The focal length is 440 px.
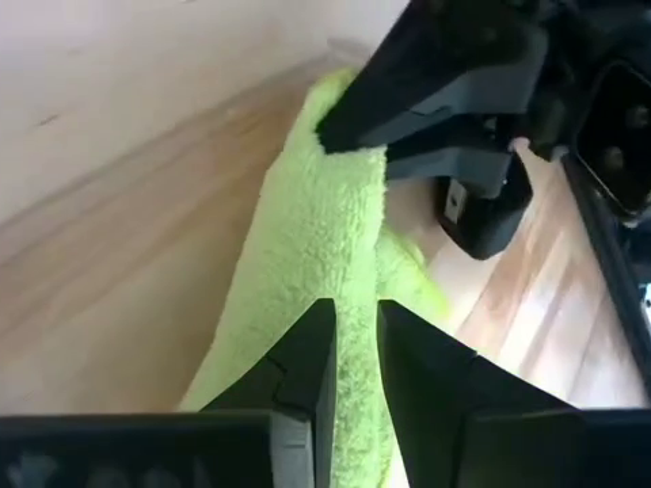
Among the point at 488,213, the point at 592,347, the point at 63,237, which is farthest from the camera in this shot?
the point at 592,347

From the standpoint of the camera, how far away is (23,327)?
0.382 feet

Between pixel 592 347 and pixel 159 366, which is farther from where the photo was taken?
pixel 592 347

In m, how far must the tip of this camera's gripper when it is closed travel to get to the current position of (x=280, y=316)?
0.032

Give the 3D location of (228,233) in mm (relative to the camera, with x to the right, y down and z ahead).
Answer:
(-35, -4, 160)

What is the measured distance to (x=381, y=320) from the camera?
0.097 metres

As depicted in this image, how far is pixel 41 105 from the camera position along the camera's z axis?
0.411ft

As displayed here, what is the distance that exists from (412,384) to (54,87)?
129mm

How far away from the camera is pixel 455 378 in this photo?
6.6cm

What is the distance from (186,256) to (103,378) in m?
0.045

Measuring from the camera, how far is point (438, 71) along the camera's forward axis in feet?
0.503

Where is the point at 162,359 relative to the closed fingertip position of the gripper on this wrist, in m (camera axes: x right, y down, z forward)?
(-0.062, 0.018, 0.030)

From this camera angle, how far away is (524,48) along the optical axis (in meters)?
0.144

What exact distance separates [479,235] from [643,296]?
305 mm

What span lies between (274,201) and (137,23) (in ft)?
0.248

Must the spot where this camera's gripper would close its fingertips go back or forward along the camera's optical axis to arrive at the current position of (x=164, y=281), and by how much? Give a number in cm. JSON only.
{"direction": "forward", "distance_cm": 3.3}

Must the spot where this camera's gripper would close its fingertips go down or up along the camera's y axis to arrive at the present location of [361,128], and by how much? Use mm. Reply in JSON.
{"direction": "up", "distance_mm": 58}

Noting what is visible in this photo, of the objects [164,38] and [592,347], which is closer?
[164,38]

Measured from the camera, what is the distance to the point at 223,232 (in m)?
0.158

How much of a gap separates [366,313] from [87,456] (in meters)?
0.105

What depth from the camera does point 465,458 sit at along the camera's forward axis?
58 mm

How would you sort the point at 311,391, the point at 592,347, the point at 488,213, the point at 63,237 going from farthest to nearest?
the point at 592,347 > the point at 488,213 > the point at 63,237 > the point at 311,391

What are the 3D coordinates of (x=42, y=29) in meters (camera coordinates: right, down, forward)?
(-0.083, -0.063, 0.128)

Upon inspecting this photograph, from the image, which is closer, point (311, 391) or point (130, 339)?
point (311, 391)

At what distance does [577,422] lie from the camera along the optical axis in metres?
0.036

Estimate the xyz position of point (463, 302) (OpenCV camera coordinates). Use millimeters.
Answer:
(79, 34, 251)

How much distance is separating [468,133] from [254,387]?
15.1 cm
